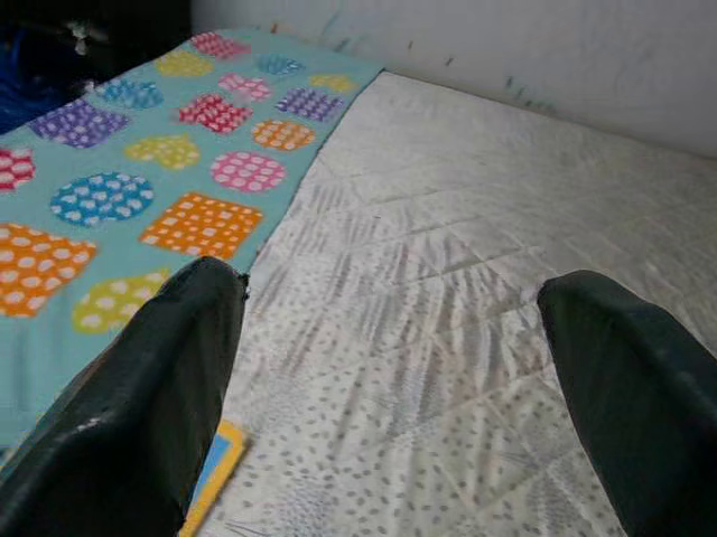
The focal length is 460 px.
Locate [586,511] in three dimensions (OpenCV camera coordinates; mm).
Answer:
(225, 242, 453)

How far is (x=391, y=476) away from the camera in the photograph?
44.3 cm

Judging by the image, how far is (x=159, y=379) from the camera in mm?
61

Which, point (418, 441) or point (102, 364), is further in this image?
point (418, 441)

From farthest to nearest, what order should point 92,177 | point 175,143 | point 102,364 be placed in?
point 175,143 > point 92,177 > point 102,364

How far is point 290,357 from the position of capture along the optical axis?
0.524 meters

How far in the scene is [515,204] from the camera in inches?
34.95

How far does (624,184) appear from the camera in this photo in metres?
1.057

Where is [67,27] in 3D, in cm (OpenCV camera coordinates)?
(-70.6, -58.4, 111.7)

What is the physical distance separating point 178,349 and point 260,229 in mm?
637

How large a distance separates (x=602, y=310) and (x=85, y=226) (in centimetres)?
68.9

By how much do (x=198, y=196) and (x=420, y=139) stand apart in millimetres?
525

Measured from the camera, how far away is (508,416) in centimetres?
51.9

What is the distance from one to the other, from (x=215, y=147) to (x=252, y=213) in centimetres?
20.9

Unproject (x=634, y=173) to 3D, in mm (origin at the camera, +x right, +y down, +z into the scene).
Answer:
(670, -225, 1109)

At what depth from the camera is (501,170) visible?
98.5 centimetres

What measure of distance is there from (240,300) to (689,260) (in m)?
0.997

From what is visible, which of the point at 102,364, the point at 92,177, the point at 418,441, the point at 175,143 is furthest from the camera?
the point at 175,143

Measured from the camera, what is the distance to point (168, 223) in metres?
0.661

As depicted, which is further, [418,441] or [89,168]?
[89,168]

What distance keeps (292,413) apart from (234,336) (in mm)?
405

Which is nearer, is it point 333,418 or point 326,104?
point 333,418

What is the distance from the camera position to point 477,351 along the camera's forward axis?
1.919 ft
